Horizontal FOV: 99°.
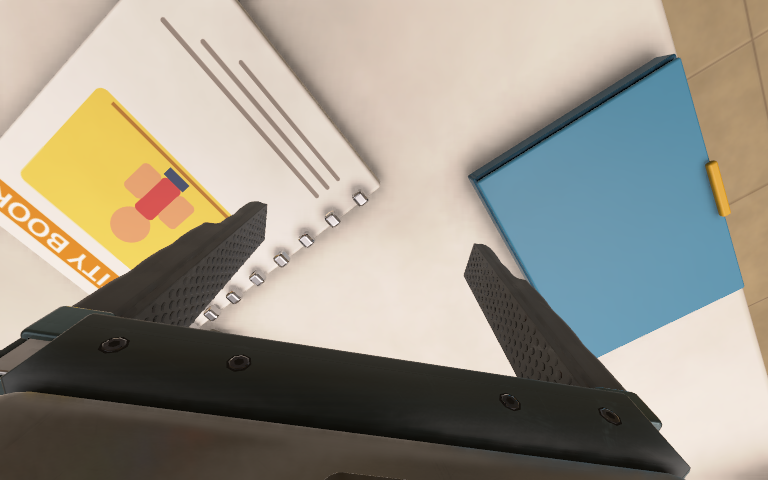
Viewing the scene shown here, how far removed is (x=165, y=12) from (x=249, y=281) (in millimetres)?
199

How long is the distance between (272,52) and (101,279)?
0.24 meters

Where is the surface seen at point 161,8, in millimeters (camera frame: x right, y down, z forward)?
(-144, -150, 214)

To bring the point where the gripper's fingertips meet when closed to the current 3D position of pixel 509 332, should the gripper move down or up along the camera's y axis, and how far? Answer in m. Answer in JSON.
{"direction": "down", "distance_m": 0.040}

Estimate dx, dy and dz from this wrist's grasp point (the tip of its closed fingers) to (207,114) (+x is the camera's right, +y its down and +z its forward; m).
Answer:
(-0.118, -0.091, 0.029)

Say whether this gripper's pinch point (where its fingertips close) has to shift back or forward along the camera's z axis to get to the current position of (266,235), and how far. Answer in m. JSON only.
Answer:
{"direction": "forward", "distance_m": 0.063}

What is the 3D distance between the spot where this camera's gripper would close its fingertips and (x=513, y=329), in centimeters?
9.9

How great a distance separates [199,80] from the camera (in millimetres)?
229

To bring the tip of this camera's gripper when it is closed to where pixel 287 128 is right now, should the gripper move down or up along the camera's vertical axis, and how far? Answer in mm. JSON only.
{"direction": "up", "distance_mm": 82}

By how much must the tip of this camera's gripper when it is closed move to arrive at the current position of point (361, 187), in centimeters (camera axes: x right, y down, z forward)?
(-0.9, -4.2, 5.1)

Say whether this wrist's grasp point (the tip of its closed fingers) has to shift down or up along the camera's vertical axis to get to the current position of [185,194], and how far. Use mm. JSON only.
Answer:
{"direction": "up", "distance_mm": 36}

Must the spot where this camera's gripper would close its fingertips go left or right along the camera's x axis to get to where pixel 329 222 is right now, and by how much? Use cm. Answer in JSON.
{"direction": "left", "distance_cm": 3.4}

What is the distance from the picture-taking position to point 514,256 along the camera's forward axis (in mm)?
287

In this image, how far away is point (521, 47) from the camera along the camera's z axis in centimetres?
24.1

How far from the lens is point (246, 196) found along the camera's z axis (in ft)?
0.85

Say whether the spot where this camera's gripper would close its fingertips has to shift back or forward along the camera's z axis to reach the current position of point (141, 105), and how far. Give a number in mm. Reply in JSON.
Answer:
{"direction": "forward", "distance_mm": 26}

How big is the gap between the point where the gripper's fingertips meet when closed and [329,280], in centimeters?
11.2

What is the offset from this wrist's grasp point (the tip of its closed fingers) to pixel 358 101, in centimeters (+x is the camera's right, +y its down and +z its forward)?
(-1.1, -10.6, 4.3)

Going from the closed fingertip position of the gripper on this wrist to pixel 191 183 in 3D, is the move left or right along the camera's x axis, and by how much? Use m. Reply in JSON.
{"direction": "left", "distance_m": 0.140}

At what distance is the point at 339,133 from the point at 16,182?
249mm
